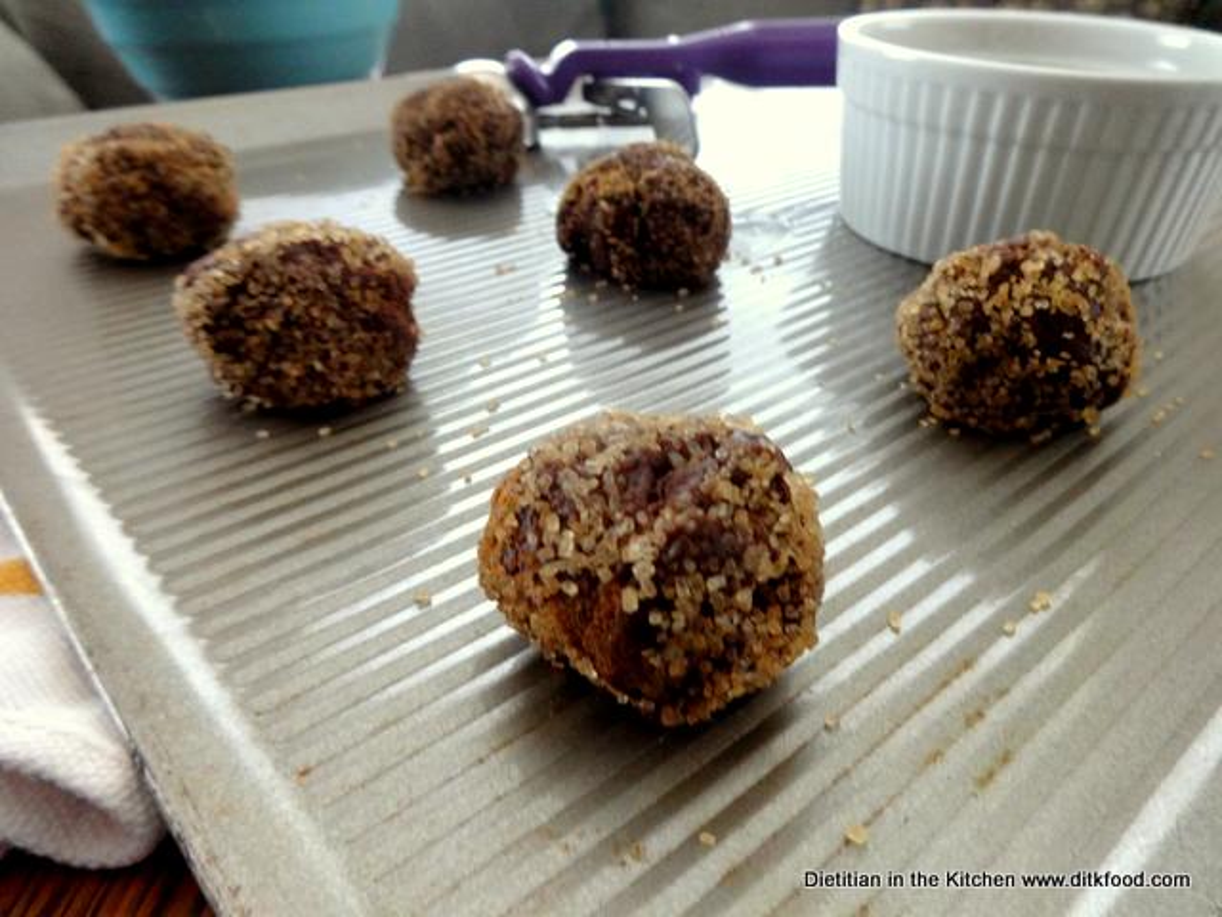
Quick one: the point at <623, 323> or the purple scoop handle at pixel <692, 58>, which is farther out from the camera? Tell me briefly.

It's the purple scoop handle at pixel <692, 58>.

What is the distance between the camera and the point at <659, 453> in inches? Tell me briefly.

Somewhere near 9.0 in.

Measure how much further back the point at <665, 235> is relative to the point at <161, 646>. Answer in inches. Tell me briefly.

About 3.9 in.

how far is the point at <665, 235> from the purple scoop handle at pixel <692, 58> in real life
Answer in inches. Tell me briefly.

My estimate is 5.2 in.

